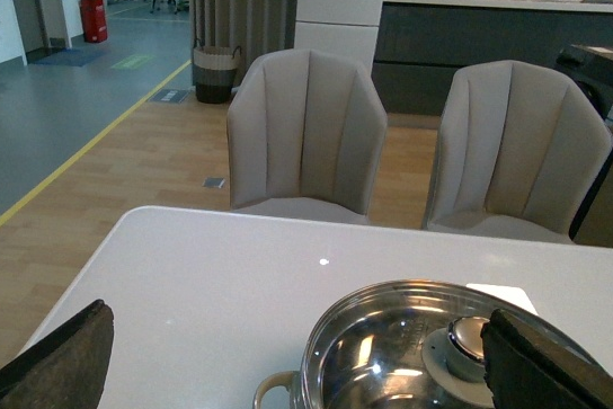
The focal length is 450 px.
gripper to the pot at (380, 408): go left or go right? Right.
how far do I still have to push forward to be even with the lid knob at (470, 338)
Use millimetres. 155 millimetres.
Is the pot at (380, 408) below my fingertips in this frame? Yes.
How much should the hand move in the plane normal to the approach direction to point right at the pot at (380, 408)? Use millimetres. Right by 112 millimetres / down by 300 millimetres.
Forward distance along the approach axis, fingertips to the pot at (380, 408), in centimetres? 20.8 centimetres.
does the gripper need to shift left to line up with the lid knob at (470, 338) No.
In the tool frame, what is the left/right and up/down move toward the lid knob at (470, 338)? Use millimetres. Right by 143 millimetres / down by 157 millimetres.
